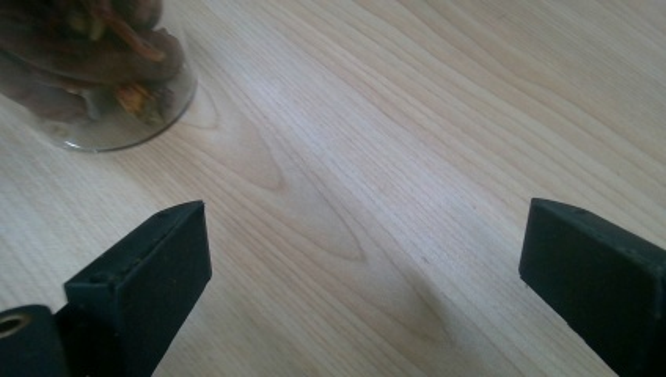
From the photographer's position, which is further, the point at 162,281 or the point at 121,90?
the point at 121,90

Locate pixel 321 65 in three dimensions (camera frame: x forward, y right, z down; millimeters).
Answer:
(153, -5, -55)

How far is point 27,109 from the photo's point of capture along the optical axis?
0.104 metres

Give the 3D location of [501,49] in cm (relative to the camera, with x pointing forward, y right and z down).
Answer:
(17.1, 8.5, -7.0)

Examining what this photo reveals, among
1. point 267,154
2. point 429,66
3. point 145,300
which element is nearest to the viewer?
point 145,300

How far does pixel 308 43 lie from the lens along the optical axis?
0.515 feet

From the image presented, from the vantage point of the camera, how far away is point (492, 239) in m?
0.130

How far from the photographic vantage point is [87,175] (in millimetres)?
120

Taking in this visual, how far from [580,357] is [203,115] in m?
0.164

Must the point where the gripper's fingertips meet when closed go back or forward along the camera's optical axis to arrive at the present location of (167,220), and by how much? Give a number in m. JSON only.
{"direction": "back", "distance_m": 0.038}

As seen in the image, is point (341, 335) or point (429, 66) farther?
point (429, 66)

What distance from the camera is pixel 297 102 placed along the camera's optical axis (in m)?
0.143

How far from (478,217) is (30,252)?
155 mm

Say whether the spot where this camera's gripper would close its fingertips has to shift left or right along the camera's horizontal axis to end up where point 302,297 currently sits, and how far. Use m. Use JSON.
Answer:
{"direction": "left", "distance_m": 0.019}

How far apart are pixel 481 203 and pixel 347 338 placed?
73 millimetres

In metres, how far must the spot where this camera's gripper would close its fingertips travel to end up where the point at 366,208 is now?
0.017

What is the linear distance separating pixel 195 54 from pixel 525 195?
0.497 ft

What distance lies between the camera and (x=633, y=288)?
2.37 inches

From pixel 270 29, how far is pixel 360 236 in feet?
0.343

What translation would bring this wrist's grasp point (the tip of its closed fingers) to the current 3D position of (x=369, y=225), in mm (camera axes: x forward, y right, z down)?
(14, 5, 7)

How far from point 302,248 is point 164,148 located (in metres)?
0.064

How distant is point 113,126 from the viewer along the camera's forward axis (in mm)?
116

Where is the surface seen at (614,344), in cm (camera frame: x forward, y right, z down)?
(6.5, 5.4, 3.0)

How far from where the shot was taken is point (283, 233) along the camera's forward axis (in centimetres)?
12.1

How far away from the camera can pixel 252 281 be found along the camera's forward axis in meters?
0.113

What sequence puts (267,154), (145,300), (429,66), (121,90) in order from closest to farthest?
(145,300) → (121,90) → (267,154) → (429,66)

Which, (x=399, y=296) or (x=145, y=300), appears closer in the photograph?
(x=145, y=300)
